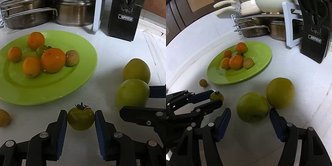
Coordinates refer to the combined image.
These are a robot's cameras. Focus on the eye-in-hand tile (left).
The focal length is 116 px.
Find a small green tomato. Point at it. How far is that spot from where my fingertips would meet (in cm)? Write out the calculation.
Where the fingertips would meet: at (80, 114), depth ≈ 13.1 cm
Small green tomato: at (80, 119), depth ≈ 11.2 cm
Ahead = object depth - fingertip depth = 11.2 - 13.1 = -1.9 cm
Right of the fingertips ≈ 0.0 cm
Down from the fingertips ≈ 0.0 cm
Straight-line distance = √(ahead² + right² + down²) = √((-1.9)² + 0.0² + 0.0²) = 1.9 cm
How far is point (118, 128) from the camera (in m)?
0.143
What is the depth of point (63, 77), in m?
0.186
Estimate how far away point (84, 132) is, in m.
0.138
